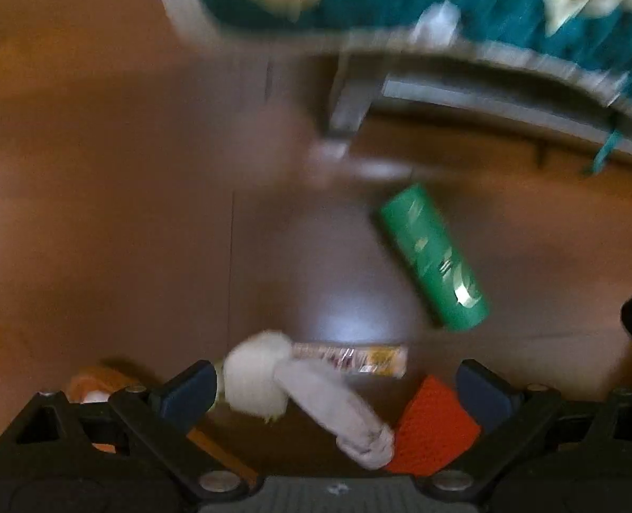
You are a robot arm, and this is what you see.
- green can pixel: (433, 259)
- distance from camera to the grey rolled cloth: 32.6 centimetres
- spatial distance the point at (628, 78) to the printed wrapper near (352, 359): 33.0 centimetres
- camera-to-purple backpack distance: Not found
